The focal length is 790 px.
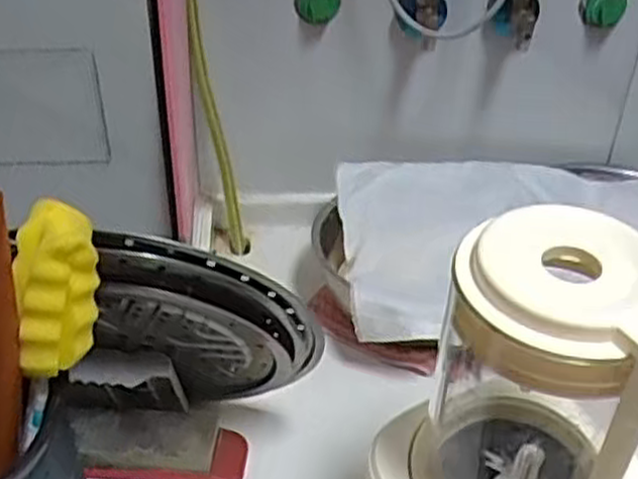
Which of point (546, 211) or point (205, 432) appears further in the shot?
point (205, 432)

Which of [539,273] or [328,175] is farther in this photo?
[328,175]

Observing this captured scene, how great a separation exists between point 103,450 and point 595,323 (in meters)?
0.444

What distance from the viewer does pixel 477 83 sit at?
0.902 m

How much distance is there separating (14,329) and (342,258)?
458mm

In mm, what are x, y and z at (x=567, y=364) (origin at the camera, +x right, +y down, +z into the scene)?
(123, 62, 389)

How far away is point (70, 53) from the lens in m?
0.572

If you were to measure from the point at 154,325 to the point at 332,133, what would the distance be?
1.774 feet

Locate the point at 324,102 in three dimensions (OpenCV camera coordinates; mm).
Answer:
(7, -180, 1043)

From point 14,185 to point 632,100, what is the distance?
67.4 centimetres

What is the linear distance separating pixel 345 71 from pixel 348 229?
209mm

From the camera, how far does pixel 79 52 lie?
581mm

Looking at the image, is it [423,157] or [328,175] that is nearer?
[423,157]

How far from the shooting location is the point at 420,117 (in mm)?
1013

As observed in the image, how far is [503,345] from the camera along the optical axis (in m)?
0.401

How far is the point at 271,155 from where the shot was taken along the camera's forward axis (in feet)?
3.984

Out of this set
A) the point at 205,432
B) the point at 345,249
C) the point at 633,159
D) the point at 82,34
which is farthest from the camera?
the point at 633,159

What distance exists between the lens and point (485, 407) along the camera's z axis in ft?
1.884

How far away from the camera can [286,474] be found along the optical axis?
2.286 feet

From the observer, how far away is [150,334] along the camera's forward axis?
0.640 meters

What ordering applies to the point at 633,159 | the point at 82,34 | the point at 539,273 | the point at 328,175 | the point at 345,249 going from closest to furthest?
1. the point at 539,273
2. the point at 82,34
3. the point at 345,249
4. the point at 633,159
5. the point at 328,175

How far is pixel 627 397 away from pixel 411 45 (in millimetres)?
527

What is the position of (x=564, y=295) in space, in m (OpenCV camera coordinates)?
(0.128, 0.029, 0.409)
